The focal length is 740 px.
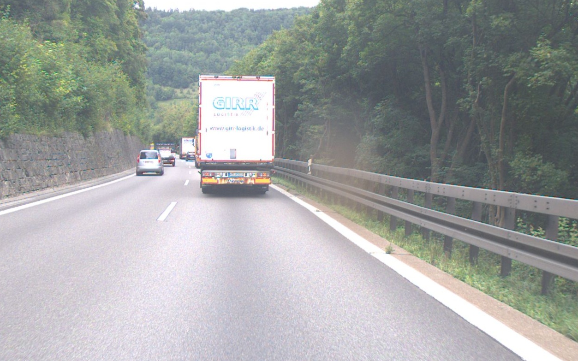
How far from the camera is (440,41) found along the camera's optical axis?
2593 cm

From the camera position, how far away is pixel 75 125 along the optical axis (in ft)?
118

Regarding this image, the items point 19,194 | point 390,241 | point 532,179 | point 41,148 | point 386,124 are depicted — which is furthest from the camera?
point 386,124

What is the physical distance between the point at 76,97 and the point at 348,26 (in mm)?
14058

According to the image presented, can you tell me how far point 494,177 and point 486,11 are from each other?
5.24 m

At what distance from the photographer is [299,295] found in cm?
819

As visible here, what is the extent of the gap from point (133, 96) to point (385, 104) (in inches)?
1022

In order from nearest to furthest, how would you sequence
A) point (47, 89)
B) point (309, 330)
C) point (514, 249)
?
point (309, 330) < point (514, 249) < point (47, 89)

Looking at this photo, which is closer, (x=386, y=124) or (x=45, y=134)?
(x=45, y=134)

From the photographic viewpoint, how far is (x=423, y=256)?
40.4 feet

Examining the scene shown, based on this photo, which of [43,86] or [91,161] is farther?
[91,161]

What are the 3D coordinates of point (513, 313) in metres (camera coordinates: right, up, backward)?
(2.26, -1.27, -7.66)

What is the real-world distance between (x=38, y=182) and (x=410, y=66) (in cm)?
2090

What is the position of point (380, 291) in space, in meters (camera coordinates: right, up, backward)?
(1.05, -1.22, -8.67)

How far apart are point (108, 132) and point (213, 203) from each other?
29.9 m

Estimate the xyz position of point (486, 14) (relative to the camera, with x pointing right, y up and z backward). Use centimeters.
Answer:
(582, 466, -2203)

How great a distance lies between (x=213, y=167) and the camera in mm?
25267

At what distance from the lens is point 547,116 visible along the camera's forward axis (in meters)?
20.7

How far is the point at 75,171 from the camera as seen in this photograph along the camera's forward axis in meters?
33.8

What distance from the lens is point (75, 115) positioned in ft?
119

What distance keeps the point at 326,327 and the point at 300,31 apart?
52081 millimetres

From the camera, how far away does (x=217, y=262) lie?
10540 millimetres

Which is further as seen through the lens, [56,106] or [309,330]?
[56,106]
